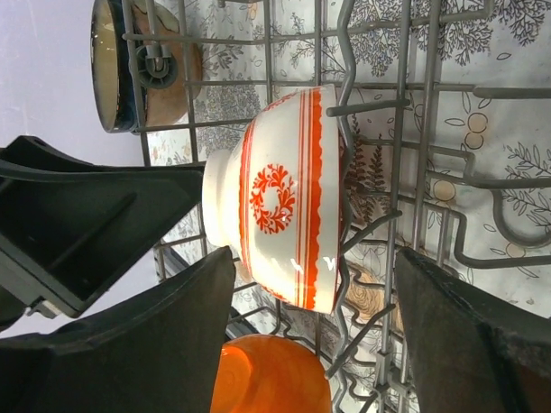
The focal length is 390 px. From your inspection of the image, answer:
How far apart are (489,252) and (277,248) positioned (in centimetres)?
9.8

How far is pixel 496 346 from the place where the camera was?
6.2 cm

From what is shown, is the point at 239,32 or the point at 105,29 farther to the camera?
the point at 105,29

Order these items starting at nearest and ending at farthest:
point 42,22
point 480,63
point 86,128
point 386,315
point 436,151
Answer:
point 480,63, point 436,151, point 386,315, point 42,22, point 86,128

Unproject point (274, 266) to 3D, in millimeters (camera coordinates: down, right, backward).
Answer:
(25, 0, -162)

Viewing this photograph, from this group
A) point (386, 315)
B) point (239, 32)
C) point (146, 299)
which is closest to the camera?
point (146, 299)

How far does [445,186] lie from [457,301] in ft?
0.366

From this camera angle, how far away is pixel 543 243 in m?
0.146

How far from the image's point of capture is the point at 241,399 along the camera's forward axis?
24.8 cm

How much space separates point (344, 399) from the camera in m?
0.293

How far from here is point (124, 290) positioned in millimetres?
722

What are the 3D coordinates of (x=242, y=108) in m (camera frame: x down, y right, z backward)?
(-0.085, -0.028, -0.343)

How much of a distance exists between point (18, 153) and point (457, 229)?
0.248 meters

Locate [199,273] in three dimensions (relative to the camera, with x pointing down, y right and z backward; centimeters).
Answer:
(1.9, -2.1, -11.4)

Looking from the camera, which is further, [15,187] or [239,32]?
[239,32]

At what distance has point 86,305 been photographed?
0.605 feet

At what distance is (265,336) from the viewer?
302 millimetres

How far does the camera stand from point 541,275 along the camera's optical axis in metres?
0.151

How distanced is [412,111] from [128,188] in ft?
0.476

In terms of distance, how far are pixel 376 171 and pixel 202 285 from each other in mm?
142

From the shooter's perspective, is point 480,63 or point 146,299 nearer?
point 146,299

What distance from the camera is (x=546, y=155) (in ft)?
0.466
